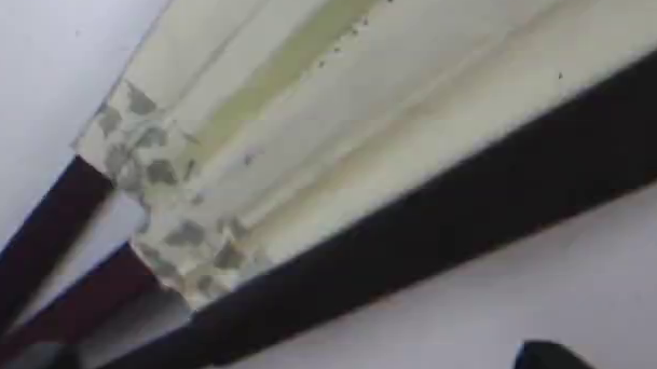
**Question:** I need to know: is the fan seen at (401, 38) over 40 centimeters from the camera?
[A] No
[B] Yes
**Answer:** [A] No

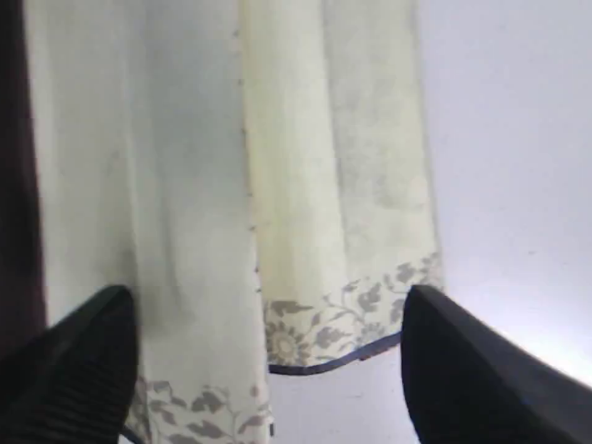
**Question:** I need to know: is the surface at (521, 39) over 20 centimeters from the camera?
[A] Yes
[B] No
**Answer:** [B] No

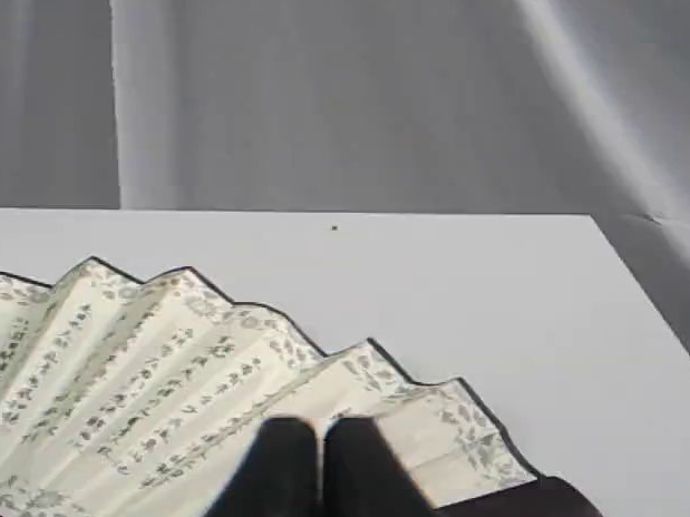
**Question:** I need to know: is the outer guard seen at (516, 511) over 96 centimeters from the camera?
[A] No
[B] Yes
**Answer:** [A] No

